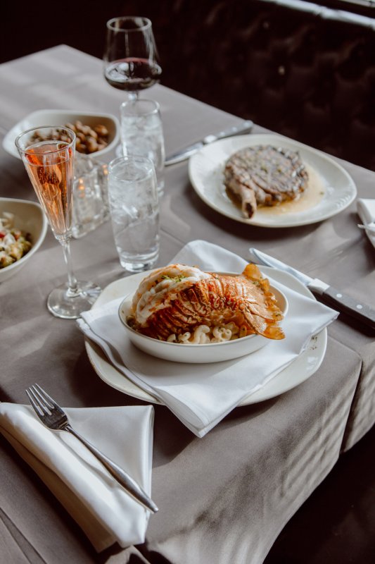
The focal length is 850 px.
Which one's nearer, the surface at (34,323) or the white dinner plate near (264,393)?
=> The white dinner plate near (264,393) is in front.
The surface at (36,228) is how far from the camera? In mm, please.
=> Its depth is about 1156 mm.
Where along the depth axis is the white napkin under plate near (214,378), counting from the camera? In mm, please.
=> It's roughly 910 mm from the lens.
